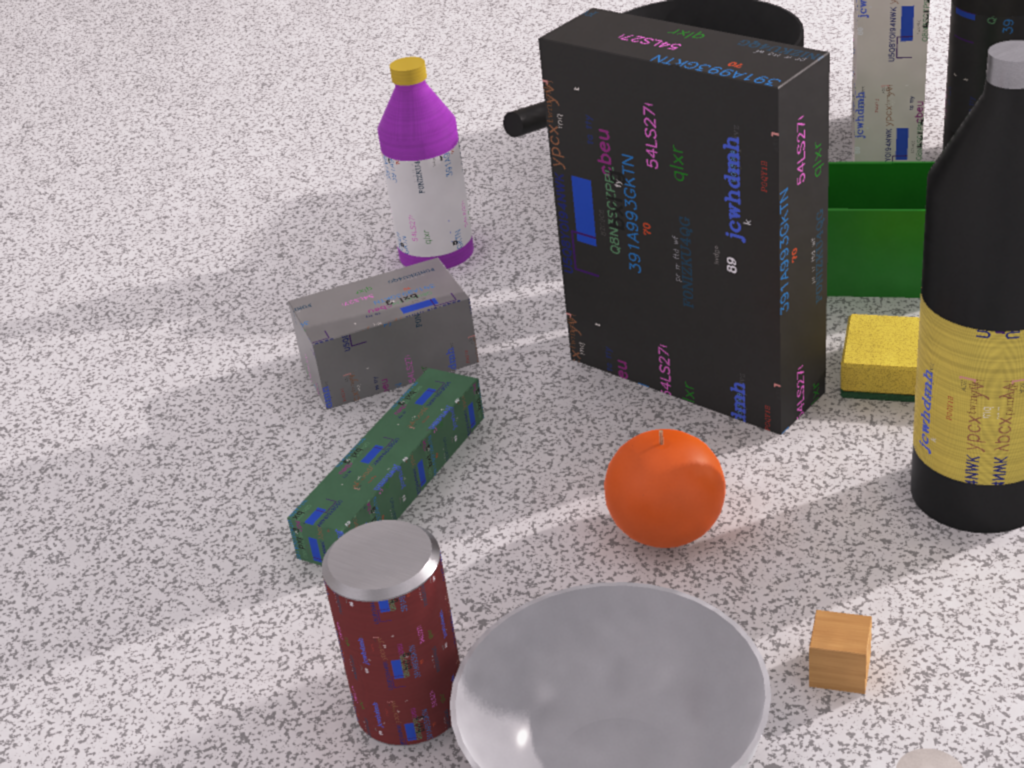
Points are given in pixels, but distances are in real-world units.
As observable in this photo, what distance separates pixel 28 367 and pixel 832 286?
26.48 inches

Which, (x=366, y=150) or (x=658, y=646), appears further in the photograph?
(x=366, y=150)

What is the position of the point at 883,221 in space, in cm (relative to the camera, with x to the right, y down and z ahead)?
(29.1, -12.7, 117.0)

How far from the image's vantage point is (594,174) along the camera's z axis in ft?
3.486

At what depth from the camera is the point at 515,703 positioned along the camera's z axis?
0.856 meters

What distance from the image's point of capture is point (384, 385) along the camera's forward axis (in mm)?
1170

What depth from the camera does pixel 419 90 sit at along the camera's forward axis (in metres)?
1.250

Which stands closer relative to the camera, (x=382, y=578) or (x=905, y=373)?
(x=382, y=578)

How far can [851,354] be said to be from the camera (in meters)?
1.094

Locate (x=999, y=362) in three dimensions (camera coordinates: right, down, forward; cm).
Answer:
(29.0, -1.3, 89.0)

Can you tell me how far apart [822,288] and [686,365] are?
0.377 feet

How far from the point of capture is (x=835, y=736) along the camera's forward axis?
840mm

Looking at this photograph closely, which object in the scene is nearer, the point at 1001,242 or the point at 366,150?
the point at 1001,242

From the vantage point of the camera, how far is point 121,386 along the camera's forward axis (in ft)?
4.008

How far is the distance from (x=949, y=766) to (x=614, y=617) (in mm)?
256

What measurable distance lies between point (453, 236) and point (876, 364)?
1.332 feet

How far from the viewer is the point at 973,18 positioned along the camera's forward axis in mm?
1275
